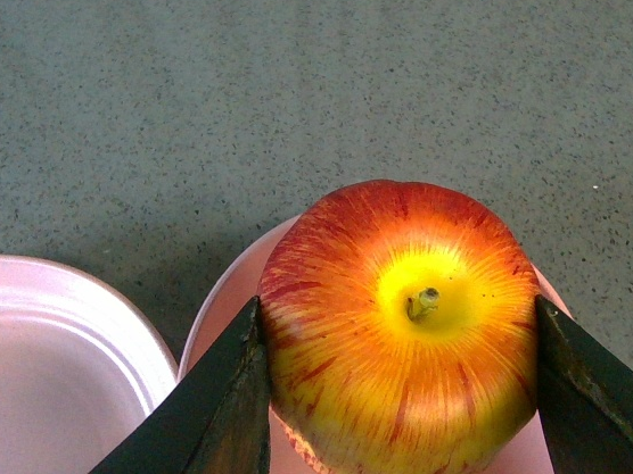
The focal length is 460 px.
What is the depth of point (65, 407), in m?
0.181
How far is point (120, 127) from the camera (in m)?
0.273
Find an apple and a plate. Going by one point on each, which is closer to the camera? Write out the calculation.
Apple: at (400, 289), depth ≈ 9.0 cm
Plate: at (79, 366), depth ≈ 18.7 cm
Depths: 9.0 < 18.7
Closer to the camera: apple
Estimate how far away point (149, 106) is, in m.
0.283
